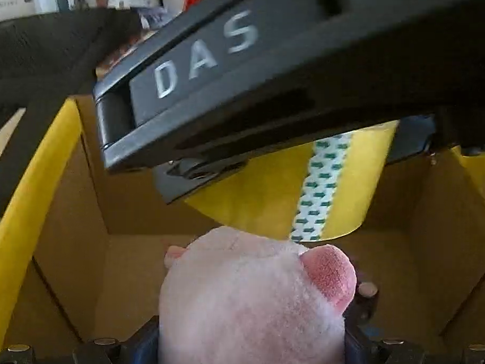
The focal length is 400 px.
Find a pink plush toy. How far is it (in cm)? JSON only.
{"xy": [252, 329], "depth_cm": 10.6}
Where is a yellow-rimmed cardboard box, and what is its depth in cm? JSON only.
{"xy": [96, 231], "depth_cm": 25.2}
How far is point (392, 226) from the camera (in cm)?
29.3
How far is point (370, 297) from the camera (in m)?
0.209
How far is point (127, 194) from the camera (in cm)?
25.8
